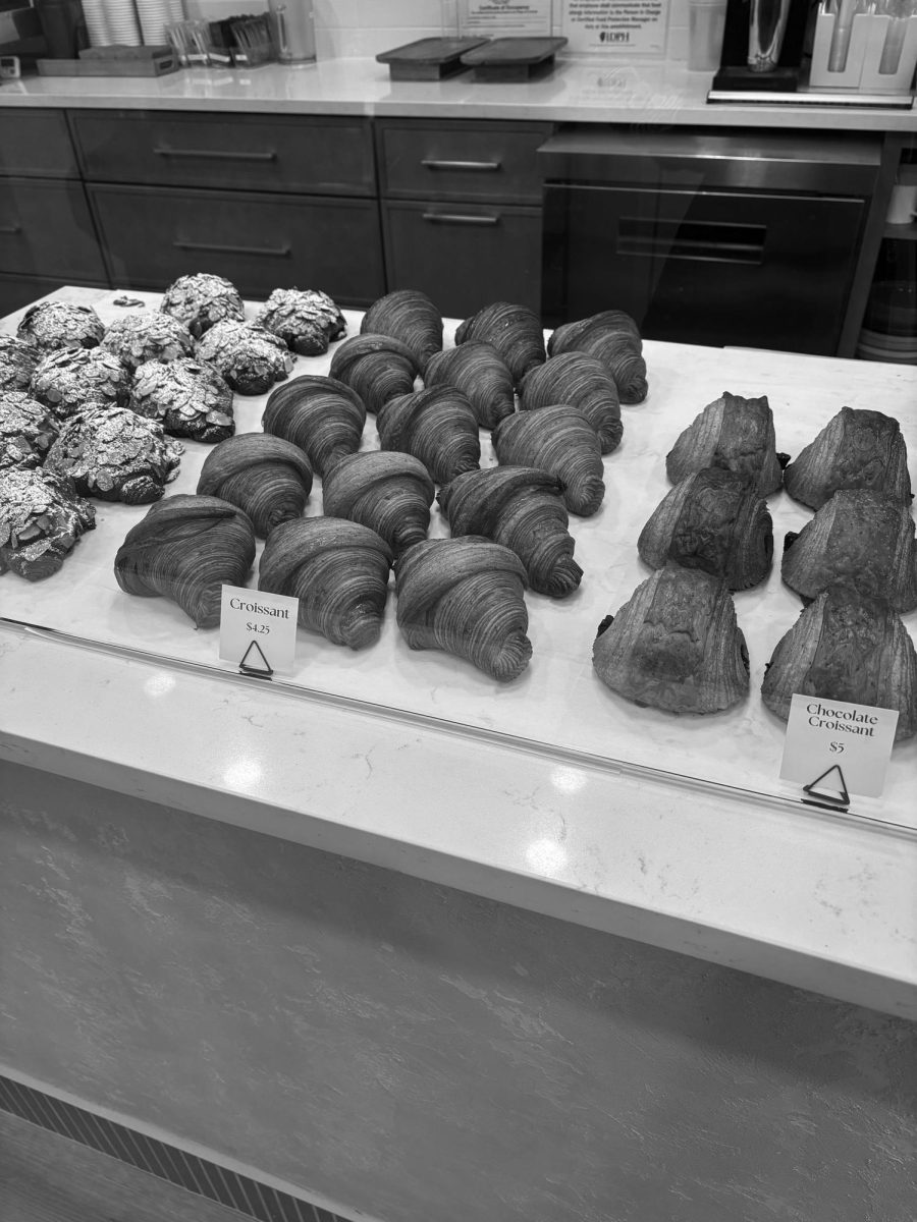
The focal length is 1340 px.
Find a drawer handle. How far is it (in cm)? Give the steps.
Position in the image: (215, 154)
Opposite edges: (153, 151), (276, 158)
Size in pixels = sqrt((276 - 153)^2 + (158 - 151)^2) = 123 px
Real size ≈ 25.7 cm
Depth = focal length * real size / size in pixels = 1340 * 25.7 / 123 = 280.0 cm
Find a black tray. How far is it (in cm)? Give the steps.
Position in the image: (428, 57)
Opposite edges: (379, 62), (485, 41)
Size in pixels = sqrt((485 - 379)^2 + (62 - 41)^2) = 108 px
Real size ≈ 22.1 cm
Depth = focal length * real size / size in pixels = 1340 * 22.1 / 108 = 274.2 cm
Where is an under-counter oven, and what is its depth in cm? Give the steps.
Position in the image: (707, 231)
Opposite edges: (545, 221), (861, 238)
Size in pixels = sqrt((861 - 545)^2 + (238 - 221)^2) = 316 px
Real size ≈ 53.4 cm
Depth = focal length * real size / size in pixels = 1340 * 53.4 / 316 = 226.4 cm
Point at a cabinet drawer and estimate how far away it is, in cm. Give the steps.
Position in the image: (226, 152)
Opposite edges: (77, 142), (371, 159)
Size in pixels = sqrt((371 - 77)^2 + (159 - 142)^2) = 294 px
Real size ≈ 60.4 cm
Depth = focal length * real size / size in pixels = 1340 * 60.4 / 294 = 275.3 cm
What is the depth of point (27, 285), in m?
2.45
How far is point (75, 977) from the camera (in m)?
1.84
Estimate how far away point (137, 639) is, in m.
1.64
